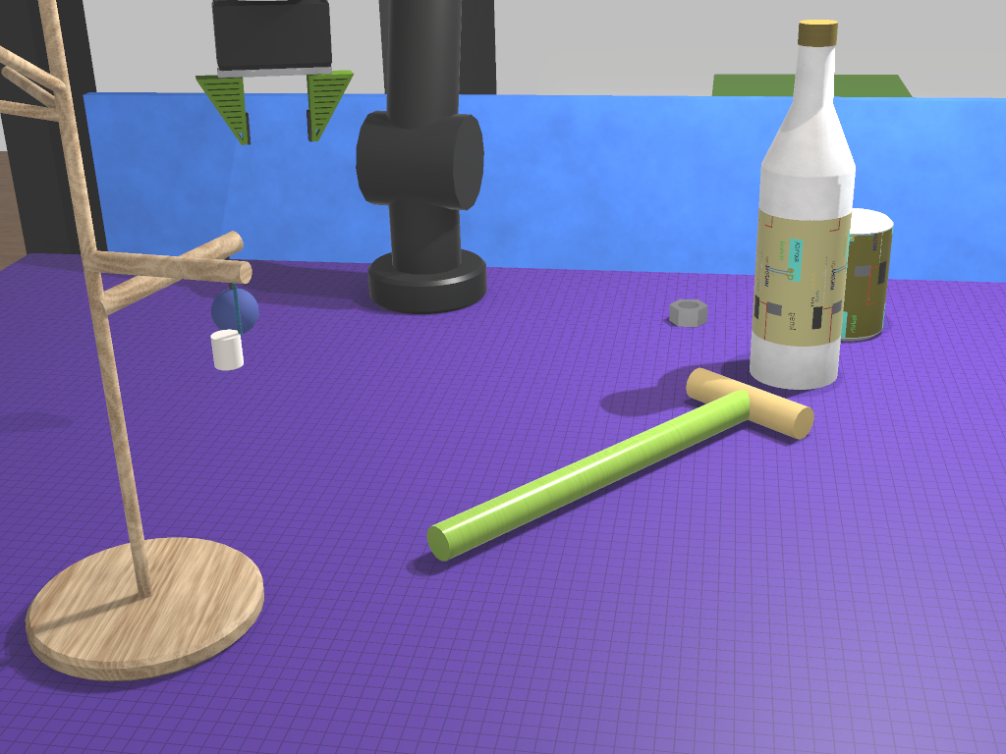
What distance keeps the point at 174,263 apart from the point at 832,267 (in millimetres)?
578

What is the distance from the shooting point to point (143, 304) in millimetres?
1307

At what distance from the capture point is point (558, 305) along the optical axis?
50.03 inches

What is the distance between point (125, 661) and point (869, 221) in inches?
29.95

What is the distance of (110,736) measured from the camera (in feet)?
2.21

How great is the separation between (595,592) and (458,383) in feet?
1.15

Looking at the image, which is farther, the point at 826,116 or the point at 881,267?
the point at 881,267

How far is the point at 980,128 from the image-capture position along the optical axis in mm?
1439

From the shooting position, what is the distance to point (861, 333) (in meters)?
1.16

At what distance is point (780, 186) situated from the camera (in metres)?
1.01

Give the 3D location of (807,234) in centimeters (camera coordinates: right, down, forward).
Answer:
(24.7, -11.6, 101.0)

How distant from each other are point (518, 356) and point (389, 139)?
0.26 metres

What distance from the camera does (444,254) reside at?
1.26 metres

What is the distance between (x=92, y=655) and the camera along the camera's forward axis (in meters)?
0.72

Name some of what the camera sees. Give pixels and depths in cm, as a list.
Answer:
- bottle (804, 229): 100.9 cm
- hammer (623, 459): 91.0 cm

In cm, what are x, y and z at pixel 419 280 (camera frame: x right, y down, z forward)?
(-8.3, -9.7, 124.8)

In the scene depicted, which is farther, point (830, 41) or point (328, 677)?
point (830, 41)

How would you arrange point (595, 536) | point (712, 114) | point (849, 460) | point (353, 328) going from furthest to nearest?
point (712, 114) → point (353, 328) → point (849, 460) → point (595, 536)
